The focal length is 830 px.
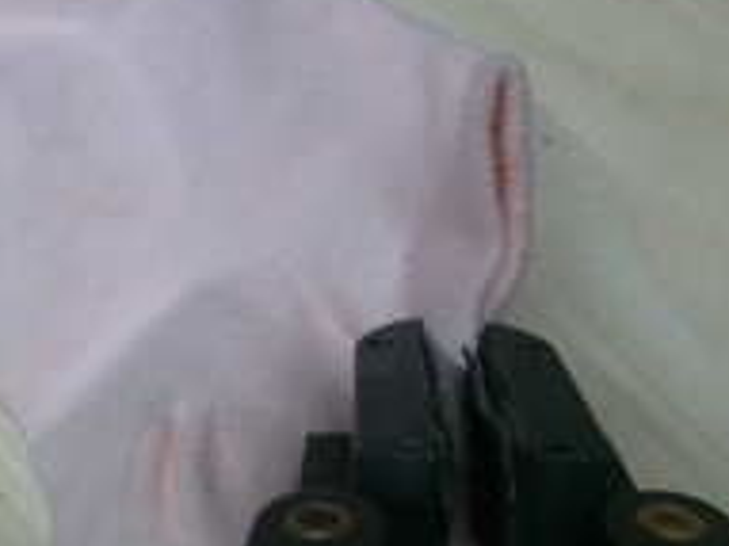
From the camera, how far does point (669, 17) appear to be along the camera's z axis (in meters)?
0.130

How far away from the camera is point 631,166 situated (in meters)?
0.124

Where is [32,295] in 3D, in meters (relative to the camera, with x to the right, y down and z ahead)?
(-0.041, 0.003, 0.104)

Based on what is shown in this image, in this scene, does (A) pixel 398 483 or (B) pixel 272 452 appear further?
(B) pixel 272 452

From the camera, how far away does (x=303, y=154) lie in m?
0.105

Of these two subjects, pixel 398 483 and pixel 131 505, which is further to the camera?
pixel 131 505

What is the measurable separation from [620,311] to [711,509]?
54mm

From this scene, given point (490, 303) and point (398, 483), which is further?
point (490, 303)

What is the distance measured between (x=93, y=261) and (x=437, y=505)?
55mm

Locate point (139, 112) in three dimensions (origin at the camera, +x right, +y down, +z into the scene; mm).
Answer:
(-29, -20, 109)

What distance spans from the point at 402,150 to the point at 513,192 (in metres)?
0.015

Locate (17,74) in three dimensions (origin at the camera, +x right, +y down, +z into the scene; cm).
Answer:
(-4.5, -2.6, 11.1)

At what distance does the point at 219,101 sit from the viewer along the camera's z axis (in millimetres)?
108

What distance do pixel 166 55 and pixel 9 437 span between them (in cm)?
5.7

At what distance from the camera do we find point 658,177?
0.124 metres

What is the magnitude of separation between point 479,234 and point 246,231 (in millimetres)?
28

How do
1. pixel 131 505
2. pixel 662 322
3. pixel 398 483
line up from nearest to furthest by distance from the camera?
pixel 398 483
pixel 131 505
pixel 662 322

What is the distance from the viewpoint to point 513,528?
73 mm

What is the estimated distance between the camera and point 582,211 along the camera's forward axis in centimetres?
12.3

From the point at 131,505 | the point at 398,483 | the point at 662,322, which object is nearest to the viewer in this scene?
the point at 398,483

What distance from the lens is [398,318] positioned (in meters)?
0.099

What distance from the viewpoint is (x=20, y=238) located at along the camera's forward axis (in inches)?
4.12
